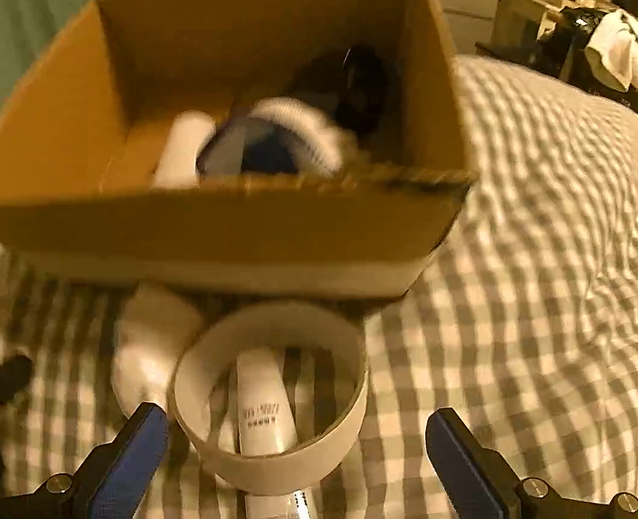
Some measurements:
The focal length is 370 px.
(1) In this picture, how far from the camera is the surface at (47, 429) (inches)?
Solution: 5.8
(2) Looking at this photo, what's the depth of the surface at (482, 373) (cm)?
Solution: 16.0
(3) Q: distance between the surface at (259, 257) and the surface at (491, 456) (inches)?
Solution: 4.0
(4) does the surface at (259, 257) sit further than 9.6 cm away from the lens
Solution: Yes.
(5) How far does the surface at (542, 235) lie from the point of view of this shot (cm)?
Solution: 20.0
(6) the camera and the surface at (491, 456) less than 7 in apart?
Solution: Yes.
